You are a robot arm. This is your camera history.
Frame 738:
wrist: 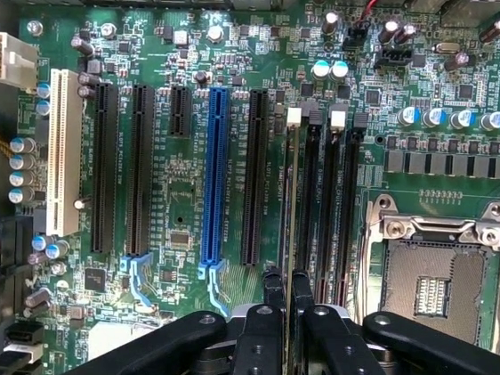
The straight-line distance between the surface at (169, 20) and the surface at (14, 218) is 5 in.
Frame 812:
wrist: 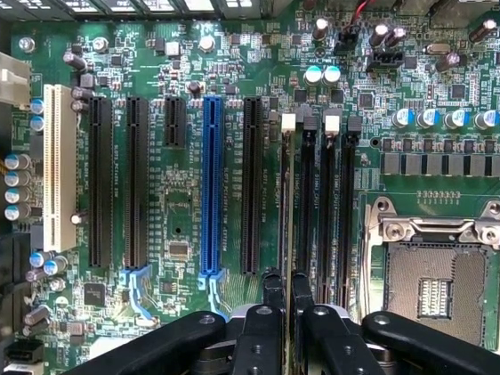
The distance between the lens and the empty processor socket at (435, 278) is 7 in.
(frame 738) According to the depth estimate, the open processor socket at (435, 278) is 7 in from the camera.
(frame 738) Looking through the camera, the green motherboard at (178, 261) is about 8 in away.
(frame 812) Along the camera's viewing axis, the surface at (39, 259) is 7 in out.
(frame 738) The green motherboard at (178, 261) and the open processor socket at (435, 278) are 5 in apart.
